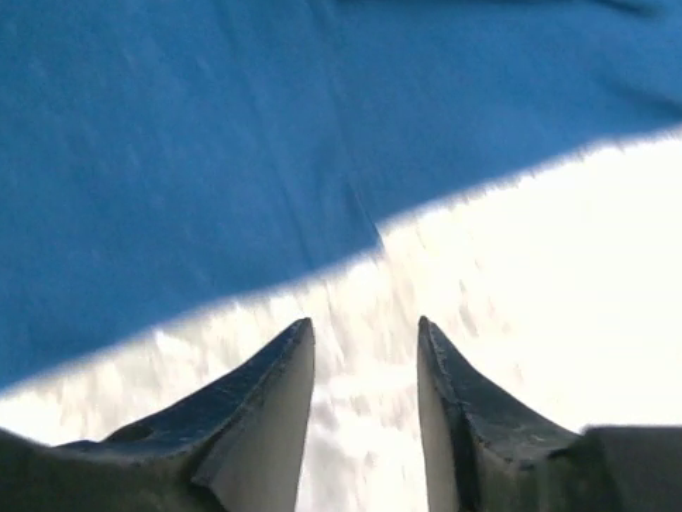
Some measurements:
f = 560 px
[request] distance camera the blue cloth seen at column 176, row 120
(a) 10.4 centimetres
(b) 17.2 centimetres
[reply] (b)
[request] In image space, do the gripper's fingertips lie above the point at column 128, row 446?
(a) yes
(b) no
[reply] (a)
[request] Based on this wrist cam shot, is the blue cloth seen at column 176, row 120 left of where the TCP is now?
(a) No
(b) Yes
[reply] (b)
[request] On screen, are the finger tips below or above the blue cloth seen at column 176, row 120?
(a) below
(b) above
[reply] (a)
